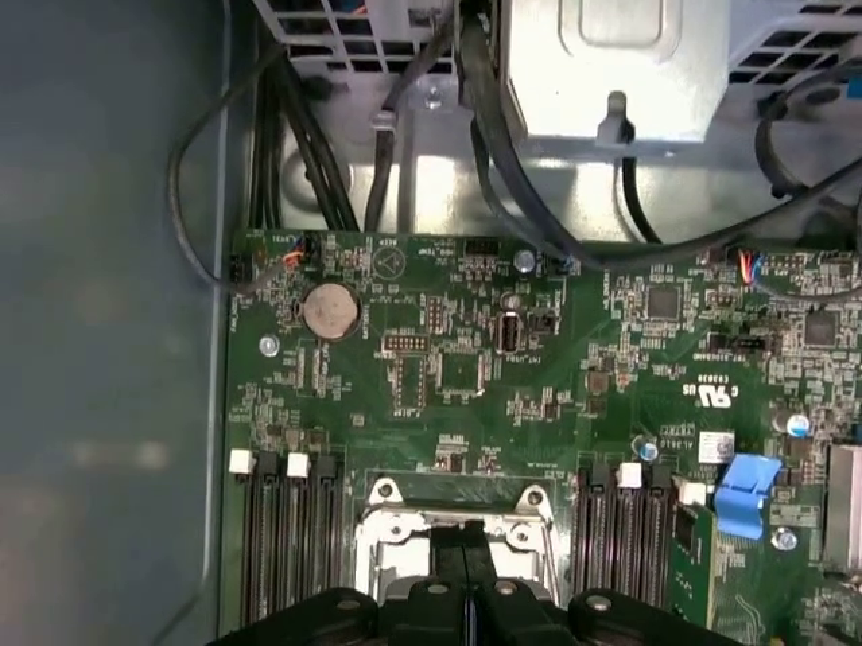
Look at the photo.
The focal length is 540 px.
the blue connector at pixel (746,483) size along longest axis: 0.030 m
